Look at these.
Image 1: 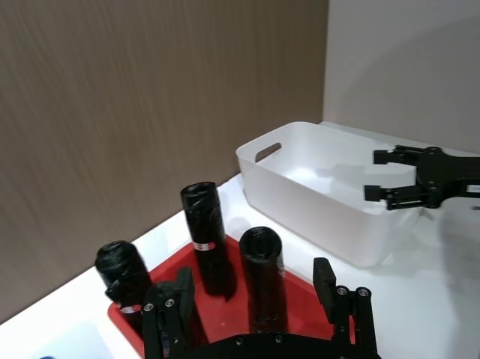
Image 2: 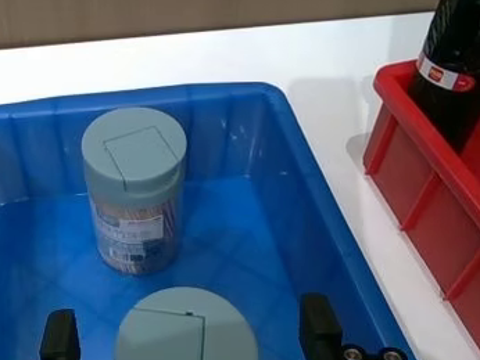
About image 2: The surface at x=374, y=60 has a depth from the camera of 46.3 centimeters.
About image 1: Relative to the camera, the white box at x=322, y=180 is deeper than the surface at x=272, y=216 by 10.0 centimeters.
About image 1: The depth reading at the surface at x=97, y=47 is 40.0 centimeters.
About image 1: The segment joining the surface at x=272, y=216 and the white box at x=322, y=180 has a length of 16.8 centimeters.
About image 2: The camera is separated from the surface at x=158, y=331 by 18.6 centimeters.
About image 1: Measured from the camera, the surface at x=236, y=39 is 56.5 centimeters away.
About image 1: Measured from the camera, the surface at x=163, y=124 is 50.7 centimeters away.
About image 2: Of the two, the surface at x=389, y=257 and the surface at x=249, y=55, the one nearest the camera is the surface at x=389, y=257.
